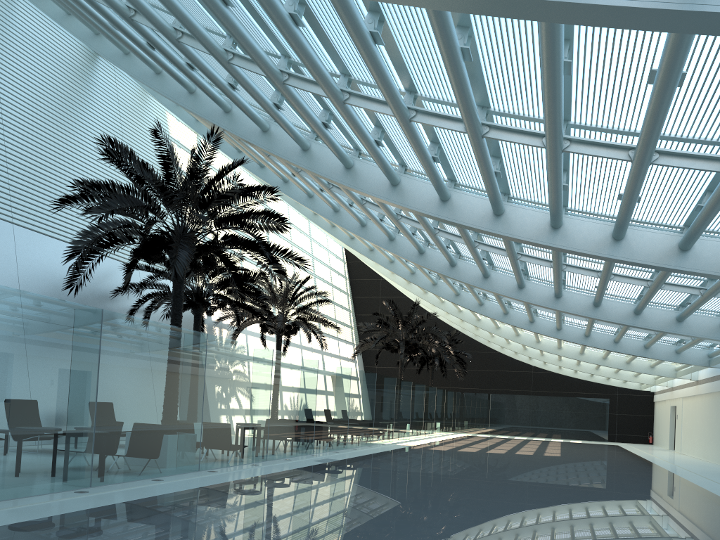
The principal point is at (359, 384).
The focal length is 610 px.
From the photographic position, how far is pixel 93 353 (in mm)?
8970

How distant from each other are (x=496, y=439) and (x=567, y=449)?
24.5 ft

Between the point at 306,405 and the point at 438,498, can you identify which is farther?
the point at 306,405

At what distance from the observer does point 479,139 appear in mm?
7398

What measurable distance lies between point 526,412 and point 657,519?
98.4ft

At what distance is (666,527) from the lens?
8462 mm

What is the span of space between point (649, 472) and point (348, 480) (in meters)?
10.3

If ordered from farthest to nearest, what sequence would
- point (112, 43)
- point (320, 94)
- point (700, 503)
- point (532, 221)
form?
point (112, 43)
point (700, 503)
point (532, 221)
point (320, 94)

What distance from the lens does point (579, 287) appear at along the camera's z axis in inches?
612

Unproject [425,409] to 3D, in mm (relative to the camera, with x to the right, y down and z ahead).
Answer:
(3323, 1288, 30984)

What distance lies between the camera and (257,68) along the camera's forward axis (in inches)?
330

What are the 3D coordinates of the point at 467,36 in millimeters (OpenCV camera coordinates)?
(1018, -3303, 5821)

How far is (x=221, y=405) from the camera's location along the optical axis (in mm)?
12374

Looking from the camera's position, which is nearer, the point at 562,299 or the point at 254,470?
the point at 254,470

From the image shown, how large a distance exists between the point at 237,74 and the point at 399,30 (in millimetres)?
3445

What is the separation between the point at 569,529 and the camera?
7973mm

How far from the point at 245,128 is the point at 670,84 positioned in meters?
8.56

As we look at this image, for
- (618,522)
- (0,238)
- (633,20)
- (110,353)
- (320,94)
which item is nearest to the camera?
(633,20)

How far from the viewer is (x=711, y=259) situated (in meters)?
9.15

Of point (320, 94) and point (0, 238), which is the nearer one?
point (320, 94)

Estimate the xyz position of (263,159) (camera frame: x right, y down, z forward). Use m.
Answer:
(-2.63, -6.11, 16.66)

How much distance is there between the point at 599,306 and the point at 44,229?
1503 centimetres

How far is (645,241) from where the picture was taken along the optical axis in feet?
31.0
